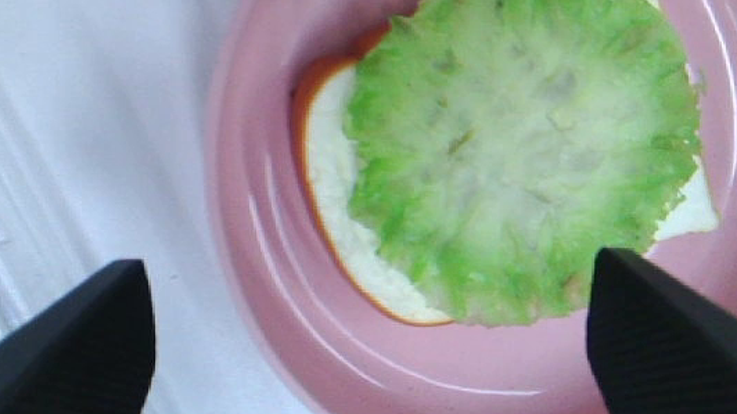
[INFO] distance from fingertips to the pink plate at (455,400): 14.4 centimetres
